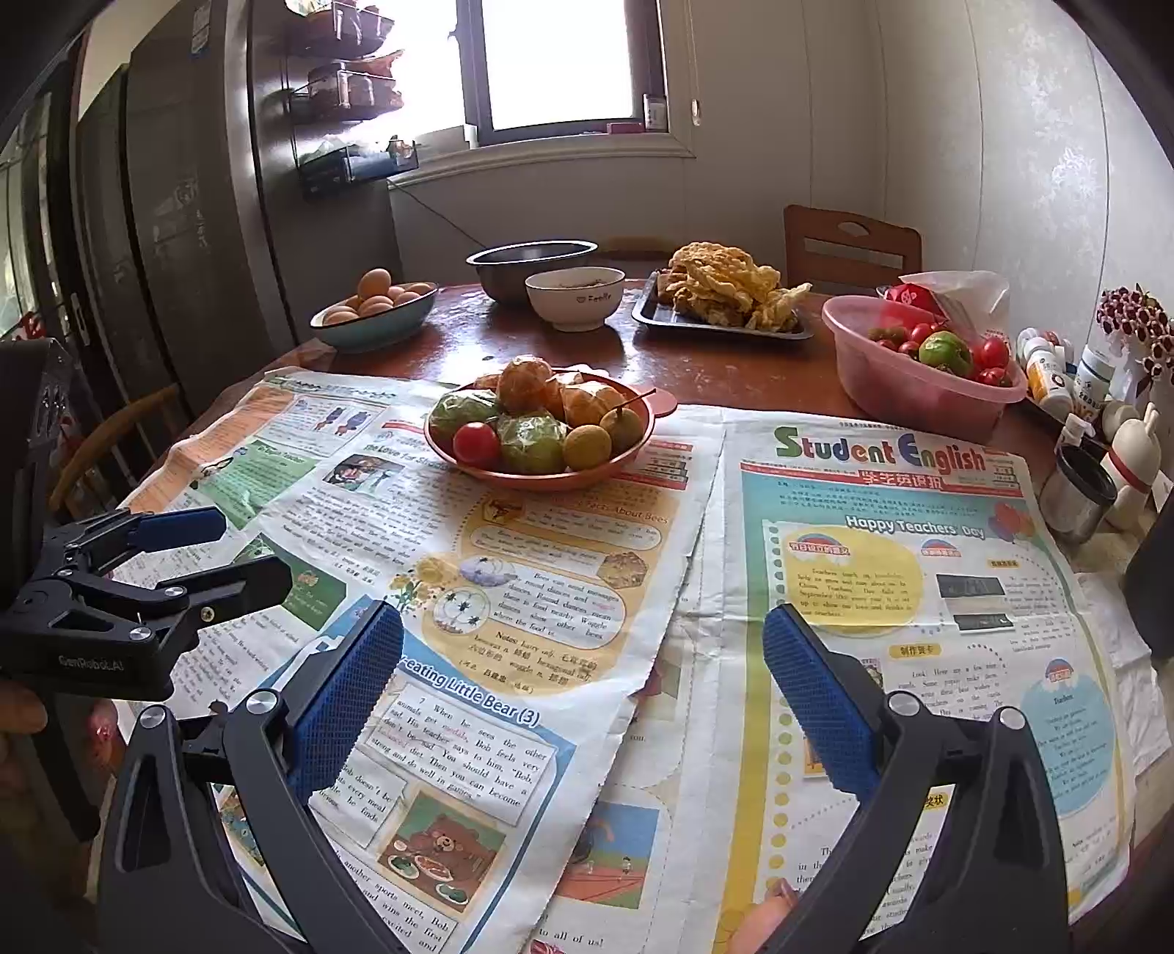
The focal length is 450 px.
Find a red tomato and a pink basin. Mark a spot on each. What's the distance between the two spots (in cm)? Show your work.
Red tomato: at (475, 443), depth ≈ 25.2 cm
Pink basin: at (910, 381), depth ≈ 25.9 cm
Gap in the image plane ≈ 30.5 cm
Depth gap = 25.9 − 25.2 = 0.7 cm
Distance = √(gap in the image plane² + depth gap²) = √(30.5² + 0.7²) = 30.5 cm
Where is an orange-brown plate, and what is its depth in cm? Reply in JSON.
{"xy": [644, 434], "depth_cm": 26.3}
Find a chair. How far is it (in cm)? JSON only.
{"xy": [850, 249], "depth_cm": 93.5}
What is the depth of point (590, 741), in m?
0.150
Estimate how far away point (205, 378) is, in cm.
83.8
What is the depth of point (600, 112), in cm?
100.4
